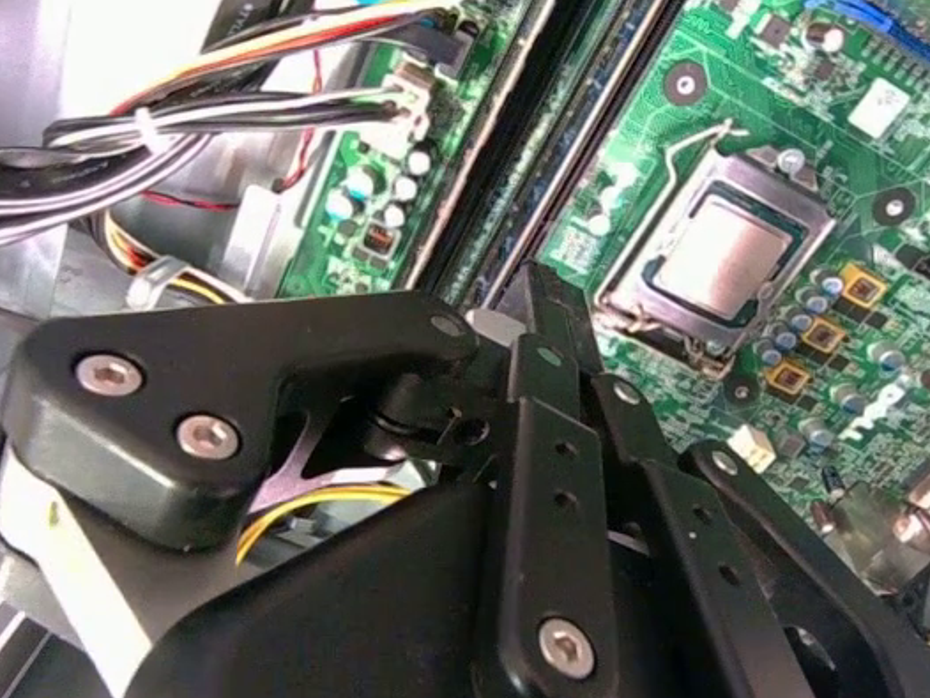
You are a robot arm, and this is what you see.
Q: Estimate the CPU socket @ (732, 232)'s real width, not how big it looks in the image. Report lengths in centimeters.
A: 4.9 cm, roughly.
